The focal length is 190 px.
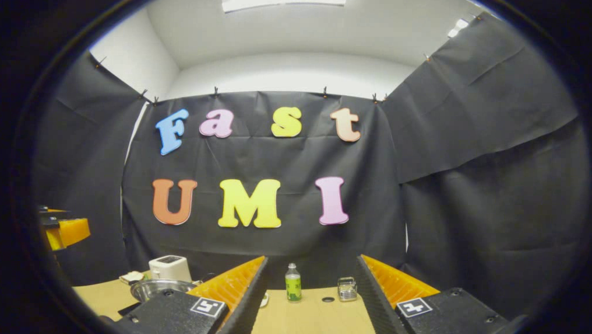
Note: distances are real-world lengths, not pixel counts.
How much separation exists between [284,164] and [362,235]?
669mm

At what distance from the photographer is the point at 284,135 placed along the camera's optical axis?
1218mm

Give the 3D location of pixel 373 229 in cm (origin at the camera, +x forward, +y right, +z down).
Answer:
(96.4, 44.8, 40.7)

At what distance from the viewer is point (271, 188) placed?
1066 mm

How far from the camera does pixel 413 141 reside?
0.974m

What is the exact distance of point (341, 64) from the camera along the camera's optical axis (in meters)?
1.939

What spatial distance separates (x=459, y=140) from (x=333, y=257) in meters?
0.962

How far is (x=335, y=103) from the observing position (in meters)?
1.352

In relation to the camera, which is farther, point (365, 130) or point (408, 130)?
point (365, 130)

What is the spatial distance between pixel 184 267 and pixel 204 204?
41.8 centimetres

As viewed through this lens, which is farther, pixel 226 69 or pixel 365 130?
pixel 226 69

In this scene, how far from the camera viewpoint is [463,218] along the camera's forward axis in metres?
0.533

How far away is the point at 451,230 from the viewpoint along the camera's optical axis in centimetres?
59.7

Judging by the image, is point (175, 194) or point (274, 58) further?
point (274, 58)

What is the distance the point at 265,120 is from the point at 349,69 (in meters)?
1.415

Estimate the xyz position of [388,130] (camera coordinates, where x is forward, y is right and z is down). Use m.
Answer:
(1.240, 0.670, -0.321)

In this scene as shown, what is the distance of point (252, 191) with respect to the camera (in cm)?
104.7

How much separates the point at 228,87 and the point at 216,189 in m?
1.040

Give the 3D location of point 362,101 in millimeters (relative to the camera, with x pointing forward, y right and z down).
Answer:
(1370, 518, -610)

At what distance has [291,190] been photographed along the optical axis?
3.501ft

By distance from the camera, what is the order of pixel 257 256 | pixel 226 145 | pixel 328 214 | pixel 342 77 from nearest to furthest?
pixel 257 256 → pixel 328 214 → pixel 226 145 → pixel 342 77

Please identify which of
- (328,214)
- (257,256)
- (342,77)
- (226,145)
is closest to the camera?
(257,256)

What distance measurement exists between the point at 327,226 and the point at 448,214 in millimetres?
651
